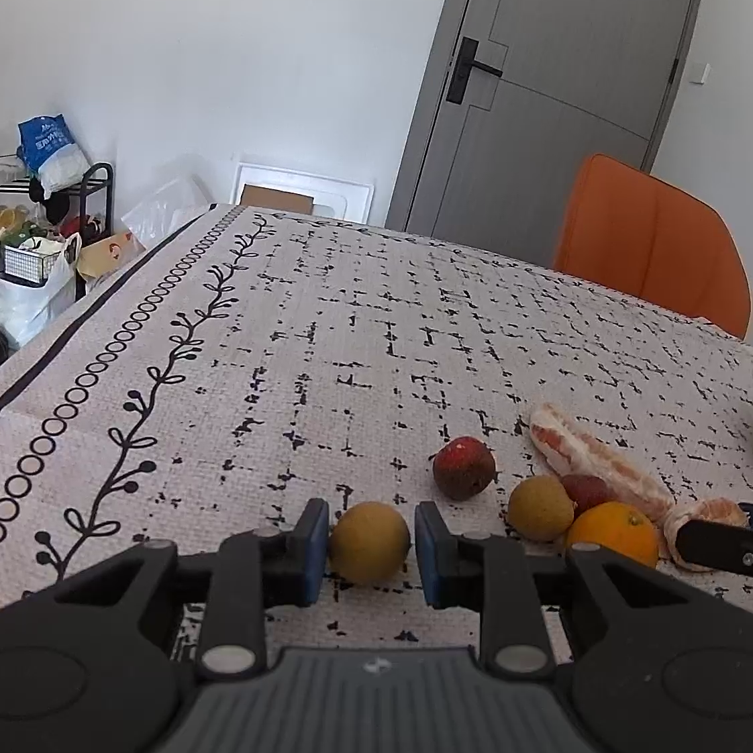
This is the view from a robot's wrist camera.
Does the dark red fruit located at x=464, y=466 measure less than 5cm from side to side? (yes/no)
yes
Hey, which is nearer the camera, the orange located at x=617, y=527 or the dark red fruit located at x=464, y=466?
the orange
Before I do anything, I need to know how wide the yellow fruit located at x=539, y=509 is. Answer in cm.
2.5cm
